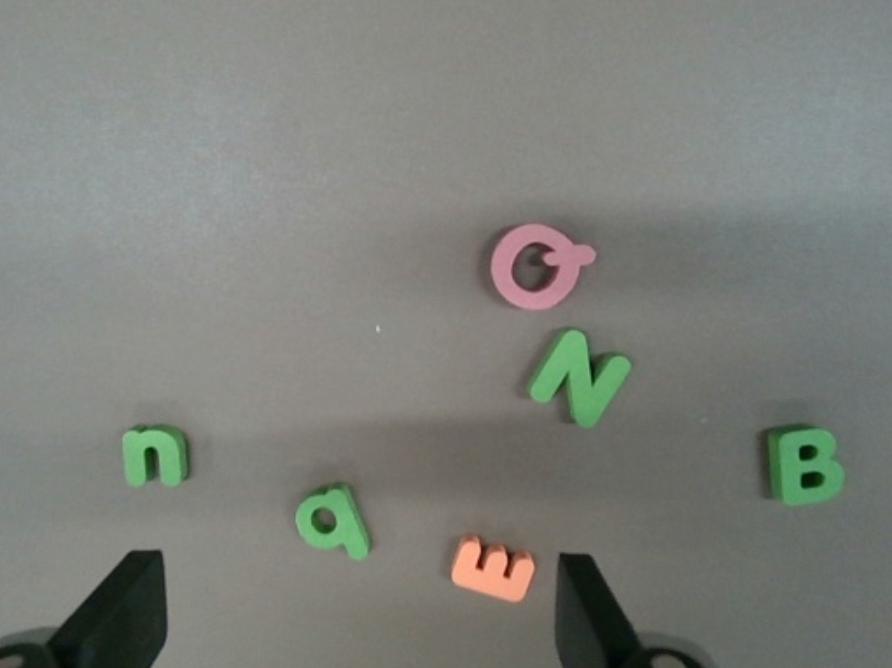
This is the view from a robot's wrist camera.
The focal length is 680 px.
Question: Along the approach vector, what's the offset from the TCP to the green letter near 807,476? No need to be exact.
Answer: About 0.11 m, forward only.

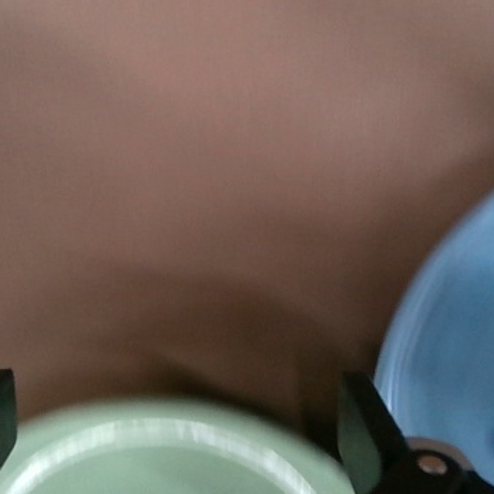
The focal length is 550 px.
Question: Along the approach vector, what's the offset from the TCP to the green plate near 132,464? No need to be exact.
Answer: About 0.05 m, forward only.

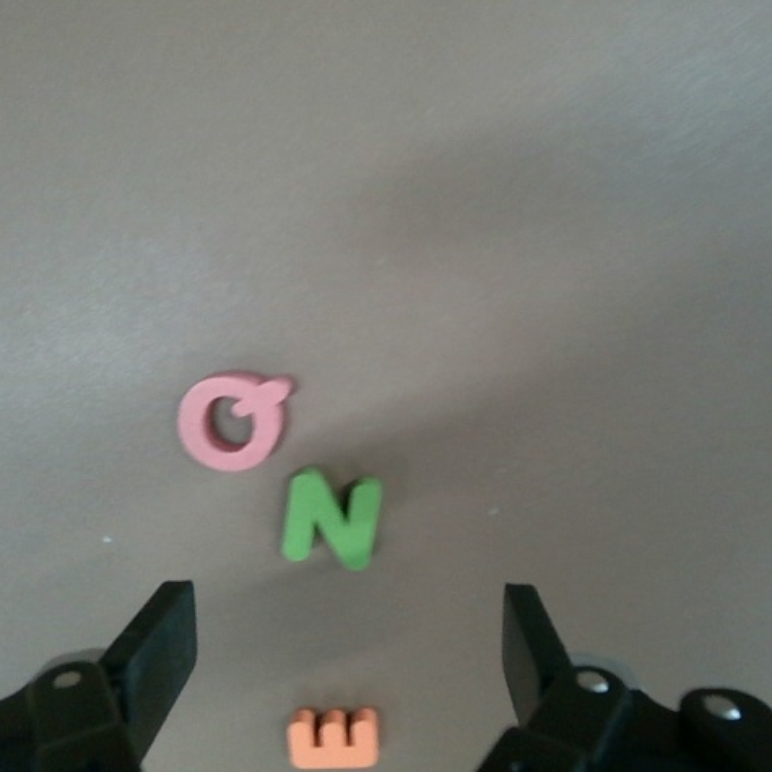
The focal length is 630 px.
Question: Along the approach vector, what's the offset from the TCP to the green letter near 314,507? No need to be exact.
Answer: About 0.05 m, forward only.

